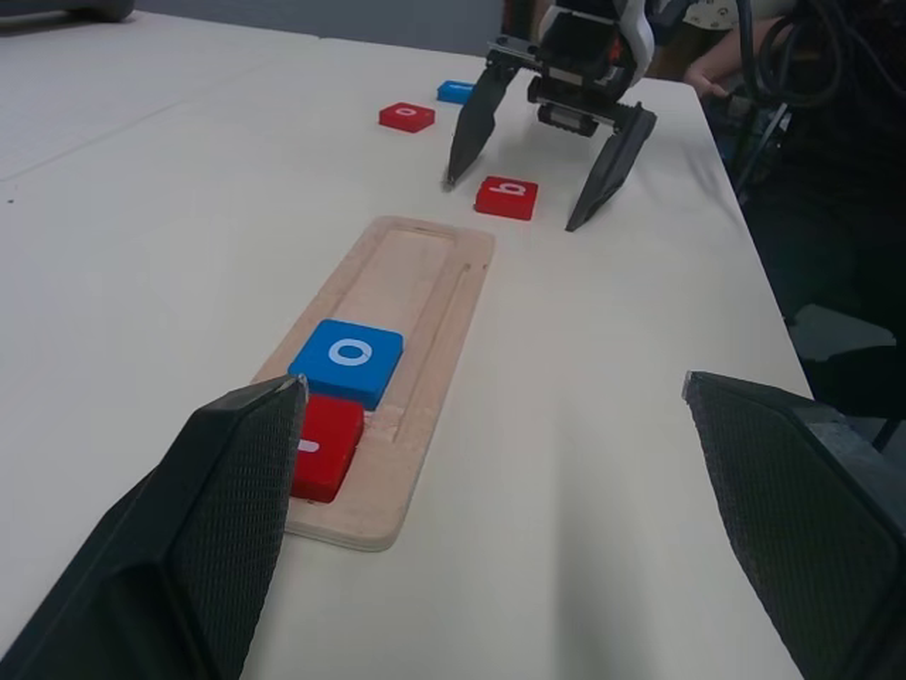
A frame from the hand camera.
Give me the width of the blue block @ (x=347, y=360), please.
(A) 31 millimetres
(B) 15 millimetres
A

